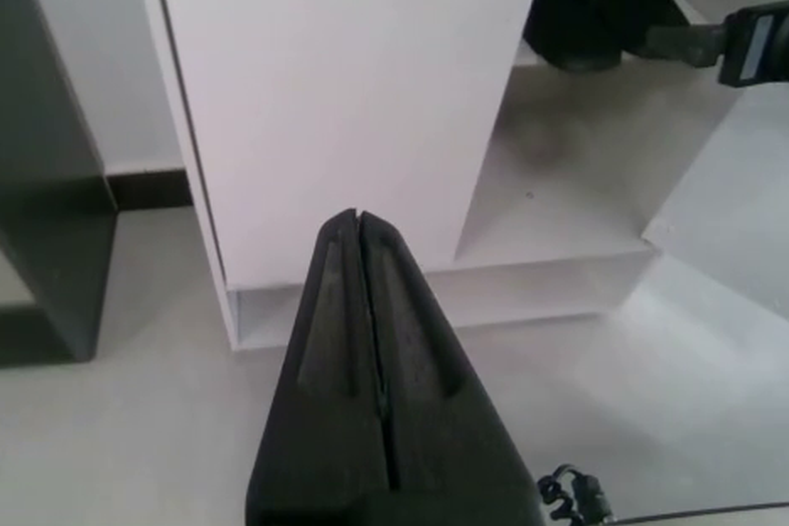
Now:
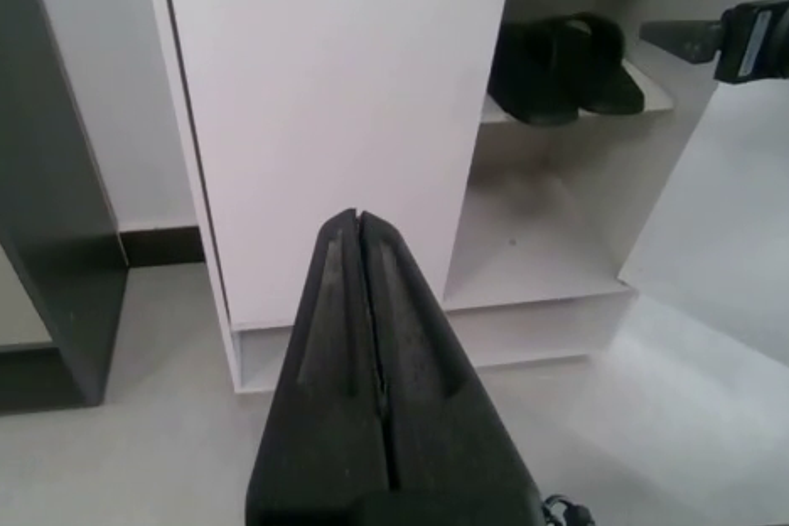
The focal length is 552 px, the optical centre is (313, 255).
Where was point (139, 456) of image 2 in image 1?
[133, 413]
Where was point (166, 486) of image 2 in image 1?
[162, 445]
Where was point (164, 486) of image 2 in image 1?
[160, 445]
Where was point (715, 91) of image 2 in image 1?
hidden
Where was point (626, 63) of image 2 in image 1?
out of view
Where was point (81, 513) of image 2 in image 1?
[76, 472]
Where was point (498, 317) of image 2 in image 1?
[508, 272]
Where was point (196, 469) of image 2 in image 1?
[193, 428]
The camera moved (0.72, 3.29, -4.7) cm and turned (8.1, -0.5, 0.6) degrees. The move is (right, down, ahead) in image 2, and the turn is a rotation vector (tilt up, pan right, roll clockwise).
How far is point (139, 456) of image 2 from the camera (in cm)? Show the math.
Match in image 1: (133, 413)
Lens distortion: small
With the camera's turn undone = (133, 413) rotated by (-8.1, 0.5, -0.6) degrees = (131, 503)
Disparity in y = 503 - 456 = 47 px
Pixels from centre = 503 - 255 = 248 px
Depth = (focal length * move down - pixels from centre * move ahead) / disparity = (552 * 3.29 - 248 * (-4.7)) / 47 = (1816.08 - (-1165.6)) / 47 = 2981.68 / 47 = 63.4 cm
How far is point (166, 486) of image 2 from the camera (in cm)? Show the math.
Match in image 1: (162, 445)
Lens distortion: small
With the camera's turn undone = (162, 445) rotated by (-8.1, 0.5, -0.6) degrees = (160, 538)
Disparity in y = 538 - 486 = 52 px
Pixels from centre = 538 - 255 = 283 px
Depth = (focal length * move down - pixels from centre * move ahead) / disparity = (552 * 3.29 - 283 * (-4.7)) / 52 = (1816.08 - (-1330.1)) / 52 = 3146.18 / 52 = 60.5 cm
